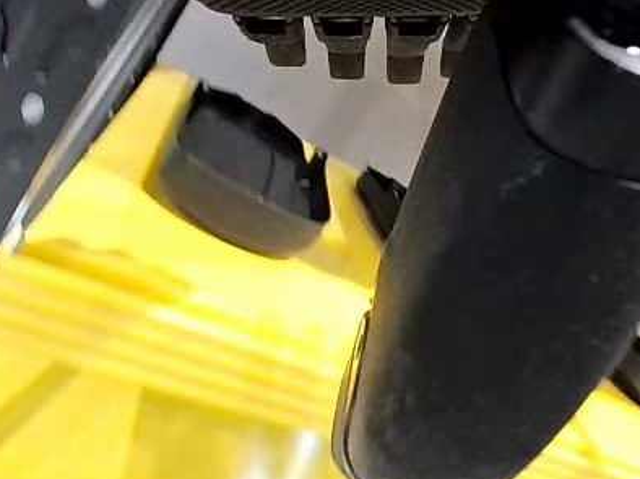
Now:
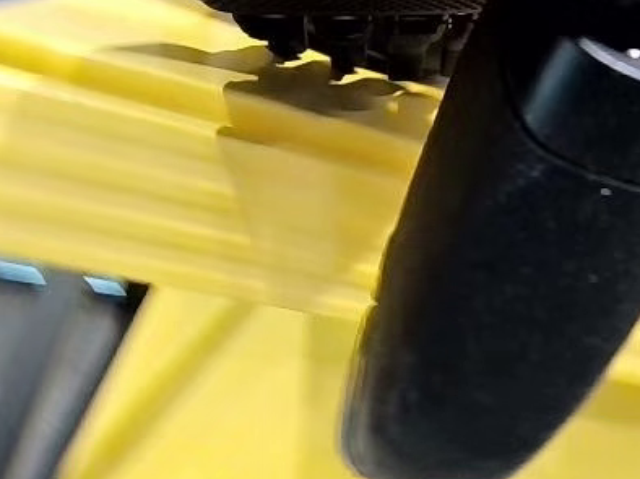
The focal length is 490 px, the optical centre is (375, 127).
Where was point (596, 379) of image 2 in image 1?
on the gripper
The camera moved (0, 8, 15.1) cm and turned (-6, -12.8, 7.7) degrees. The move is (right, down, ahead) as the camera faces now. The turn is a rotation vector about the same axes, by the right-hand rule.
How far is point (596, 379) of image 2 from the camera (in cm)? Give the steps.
Match in image 1: it moves with the camera, so can't triangulate
Depth: about 7.2 cm
